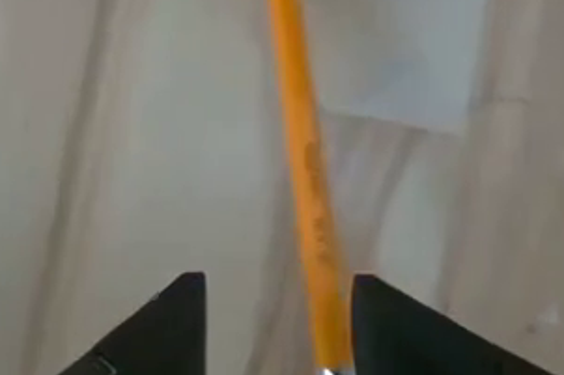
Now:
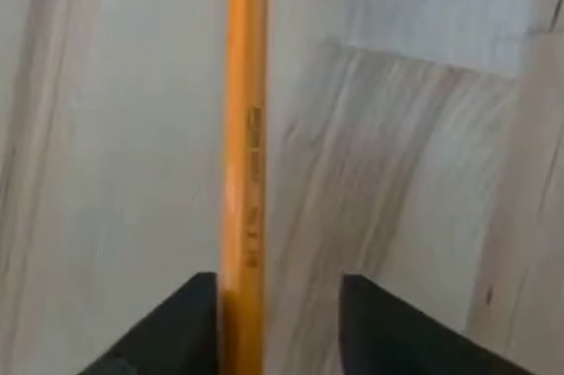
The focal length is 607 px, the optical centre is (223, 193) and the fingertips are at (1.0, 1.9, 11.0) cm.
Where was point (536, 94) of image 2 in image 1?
[479, 149]
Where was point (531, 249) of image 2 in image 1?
[477, 271]
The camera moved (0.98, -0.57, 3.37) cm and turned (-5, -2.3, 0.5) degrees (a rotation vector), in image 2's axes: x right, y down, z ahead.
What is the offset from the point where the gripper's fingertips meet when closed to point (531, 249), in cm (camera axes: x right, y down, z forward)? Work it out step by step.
Match in image 1: (477, 271)
Lens distortion: small
Without the rotation = (477, 271) rotated by (5, 2.3, -0.5) degrees = (505, 216)
Disparity in y = 216 − 249 = -33 px
Pixels from centre = 216 − 193 = 23 px
Depth = (focal length × move down − pixels from centre × move ahead) / disparity = (607 × (-0.57) − 23 × 3.37) / (-33) = (-345.99 − 77.51) / (-33) = -423.5 / (-33) = 12.8 cm
Right of the camera = (x − centre x) × depth / focal length = (531 − 223) × 12.8 / 607 = 6.5 cm
Down from the camera = (y − centre y) × depth / focal length = (249 − 193) × 12.8 / 607 = 1.2 cm
From the fingertips = (right, down, depth) − fingertips = (6.5, 1.2, 12.8) − (1.0, 1.9, 11.0) = (5.5, -0.7, 1.8) cm
Between the fingers? no
